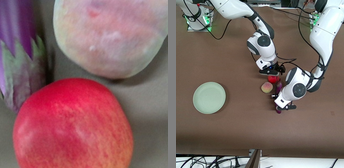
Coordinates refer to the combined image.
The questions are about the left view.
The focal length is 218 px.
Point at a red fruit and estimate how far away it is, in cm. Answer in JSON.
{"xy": [72, 138], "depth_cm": 11.5}
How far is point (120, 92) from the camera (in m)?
0.170
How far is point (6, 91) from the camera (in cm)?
16.4
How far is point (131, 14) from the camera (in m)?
0.100
